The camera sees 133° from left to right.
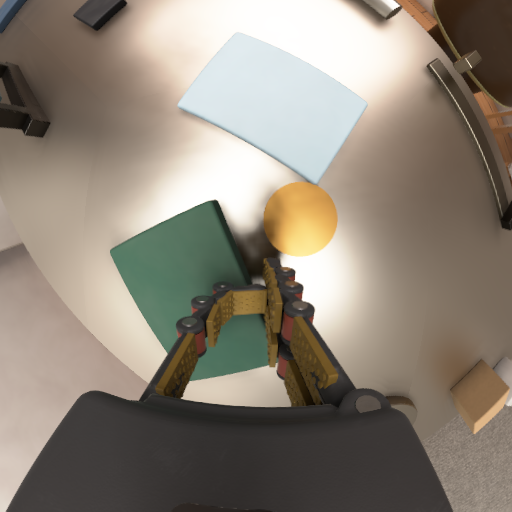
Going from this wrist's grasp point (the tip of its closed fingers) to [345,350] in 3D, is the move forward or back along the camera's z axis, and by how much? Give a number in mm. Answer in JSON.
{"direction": "forward", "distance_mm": 42}

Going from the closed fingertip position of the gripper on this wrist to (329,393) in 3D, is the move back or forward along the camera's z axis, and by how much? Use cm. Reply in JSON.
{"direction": "back", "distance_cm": 11.0}

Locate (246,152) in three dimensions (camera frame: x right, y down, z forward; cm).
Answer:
(-0.7, -8.0, 15.7)

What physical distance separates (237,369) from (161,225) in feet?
0.46

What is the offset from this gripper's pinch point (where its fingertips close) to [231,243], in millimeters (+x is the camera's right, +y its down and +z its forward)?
(-15, -37, -8)

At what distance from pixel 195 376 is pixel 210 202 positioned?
16.4 centimetres

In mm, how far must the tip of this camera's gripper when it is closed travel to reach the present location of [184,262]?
56

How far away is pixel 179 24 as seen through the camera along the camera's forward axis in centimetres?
11.7

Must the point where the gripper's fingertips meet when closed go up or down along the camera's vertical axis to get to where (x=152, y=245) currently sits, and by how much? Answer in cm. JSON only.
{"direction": "up", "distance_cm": 3.6}

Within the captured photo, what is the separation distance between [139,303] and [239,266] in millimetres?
94

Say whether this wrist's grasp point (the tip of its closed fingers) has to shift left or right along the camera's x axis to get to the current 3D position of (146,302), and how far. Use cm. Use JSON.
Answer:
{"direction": "left", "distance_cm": 8.9}

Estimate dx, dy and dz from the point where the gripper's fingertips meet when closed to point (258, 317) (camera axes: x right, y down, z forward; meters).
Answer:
(0.005, 0.020, 0.001)

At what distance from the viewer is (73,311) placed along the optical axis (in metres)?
0.21

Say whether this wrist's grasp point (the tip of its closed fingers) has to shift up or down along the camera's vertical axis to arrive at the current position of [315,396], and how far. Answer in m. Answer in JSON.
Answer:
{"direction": "down", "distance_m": 0.021}

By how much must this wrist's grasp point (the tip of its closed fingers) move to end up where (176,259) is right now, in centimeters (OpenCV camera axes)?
(-5.6, -2.5, -1.1)

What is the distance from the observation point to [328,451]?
31 mm

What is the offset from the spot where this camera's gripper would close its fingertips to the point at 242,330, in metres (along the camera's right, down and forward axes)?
(-0.008, 0.033, 0.005)

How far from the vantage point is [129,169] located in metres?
0.16

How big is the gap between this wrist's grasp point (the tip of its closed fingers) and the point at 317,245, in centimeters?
6.4

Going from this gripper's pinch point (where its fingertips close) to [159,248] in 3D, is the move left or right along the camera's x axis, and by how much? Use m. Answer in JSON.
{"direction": "left", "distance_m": 0.069}
